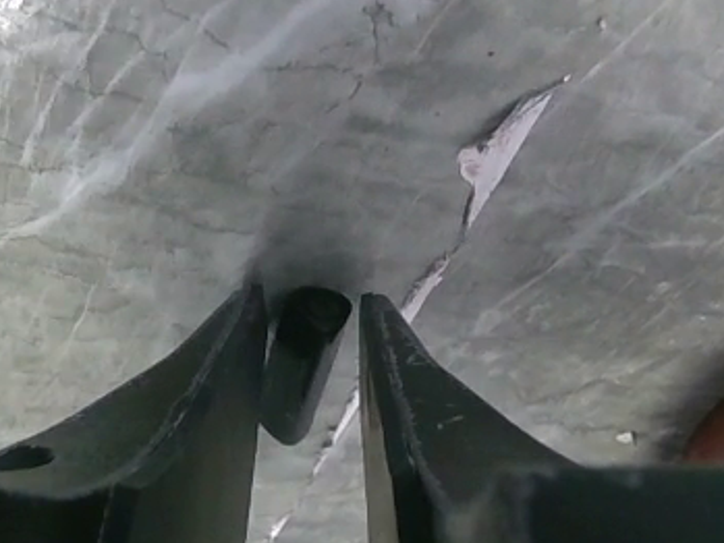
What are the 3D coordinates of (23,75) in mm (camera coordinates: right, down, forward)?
(-50, -29, 117)

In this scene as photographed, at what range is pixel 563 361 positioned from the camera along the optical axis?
177mm

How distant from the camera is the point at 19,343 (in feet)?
0.49

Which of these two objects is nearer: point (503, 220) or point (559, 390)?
point (503, 220)

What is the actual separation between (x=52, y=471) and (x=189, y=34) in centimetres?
7.2

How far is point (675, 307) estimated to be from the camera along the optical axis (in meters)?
0.17

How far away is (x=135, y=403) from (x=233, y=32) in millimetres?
58

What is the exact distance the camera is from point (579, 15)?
127 millimetres

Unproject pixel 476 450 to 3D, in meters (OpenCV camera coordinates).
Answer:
(0.011, 0.017, 0.079)

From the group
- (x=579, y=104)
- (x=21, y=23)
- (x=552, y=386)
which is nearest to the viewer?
(x=21, y=23)

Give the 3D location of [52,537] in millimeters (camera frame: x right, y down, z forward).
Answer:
(-19, 16, 51)

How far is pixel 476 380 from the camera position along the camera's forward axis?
0.17 meters

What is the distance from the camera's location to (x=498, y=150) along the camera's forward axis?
0.461ft

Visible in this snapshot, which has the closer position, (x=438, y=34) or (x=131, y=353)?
(x=438, y=34)

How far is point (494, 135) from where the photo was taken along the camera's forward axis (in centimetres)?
13.8

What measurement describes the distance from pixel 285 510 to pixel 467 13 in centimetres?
12.2

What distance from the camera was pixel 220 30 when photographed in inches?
4.67

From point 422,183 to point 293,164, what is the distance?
0.02 meters

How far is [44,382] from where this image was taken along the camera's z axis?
0.15 meters

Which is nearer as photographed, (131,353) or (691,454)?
(131,353)

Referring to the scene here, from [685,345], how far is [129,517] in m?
0.14

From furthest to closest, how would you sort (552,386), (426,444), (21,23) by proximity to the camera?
(552,386) → (21,23) → (426,444)

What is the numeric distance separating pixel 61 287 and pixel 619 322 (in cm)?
11.1
